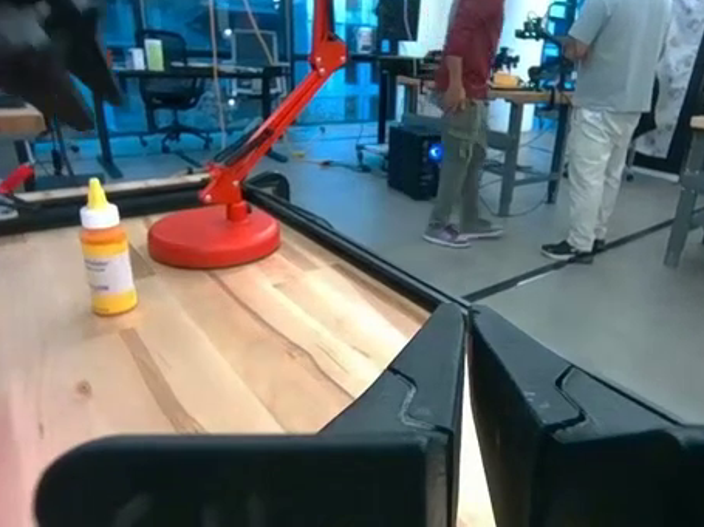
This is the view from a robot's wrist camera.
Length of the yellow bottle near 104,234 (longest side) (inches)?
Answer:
approximately 4.8in
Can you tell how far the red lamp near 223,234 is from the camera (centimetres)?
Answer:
approximately 58.1cm
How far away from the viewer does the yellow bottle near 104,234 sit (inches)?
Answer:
approximately 16.7in
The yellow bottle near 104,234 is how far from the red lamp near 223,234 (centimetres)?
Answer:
approximately 16.2cm
